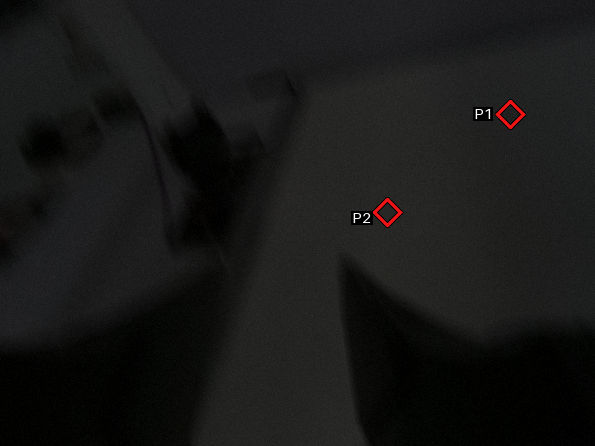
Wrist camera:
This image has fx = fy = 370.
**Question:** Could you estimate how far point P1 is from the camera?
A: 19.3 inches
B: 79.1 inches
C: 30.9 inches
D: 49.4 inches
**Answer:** A

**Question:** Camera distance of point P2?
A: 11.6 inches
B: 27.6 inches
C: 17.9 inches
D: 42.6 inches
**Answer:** C

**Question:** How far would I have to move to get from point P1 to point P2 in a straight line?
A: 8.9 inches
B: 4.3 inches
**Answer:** A

